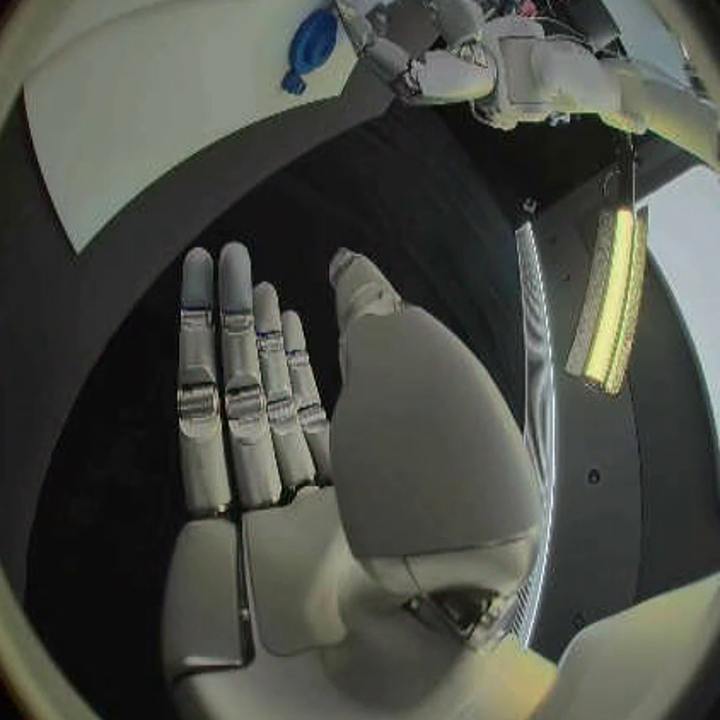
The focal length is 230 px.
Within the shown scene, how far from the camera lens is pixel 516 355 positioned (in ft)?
5.44

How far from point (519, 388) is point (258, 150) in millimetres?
2054

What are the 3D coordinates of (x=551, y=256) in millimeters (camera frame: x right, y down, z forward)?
(2069, -866, 1853)

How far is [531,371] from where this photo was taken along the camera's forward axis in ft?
5.73

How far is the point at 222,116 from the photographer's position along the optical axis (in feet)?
0.45

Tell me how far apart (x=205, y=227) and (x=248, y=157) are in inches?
3.57

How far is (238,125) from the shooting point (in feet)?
0.53

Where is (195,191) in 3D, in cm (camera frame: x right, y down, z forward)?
(-17.2, -13.8, 17.6)

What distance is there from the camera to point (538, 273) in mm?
1990

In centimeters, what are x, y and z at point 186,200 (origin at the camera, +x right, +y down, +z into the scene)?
(-17.8, -12.8, 17.2)

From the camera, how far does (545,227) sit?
78.95 inches

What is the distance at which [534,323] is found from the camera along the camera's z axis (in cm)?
187.7

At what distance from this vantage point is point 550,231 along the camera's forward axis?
1.93 m

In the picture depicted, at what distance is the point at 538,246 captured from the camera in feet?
6.74
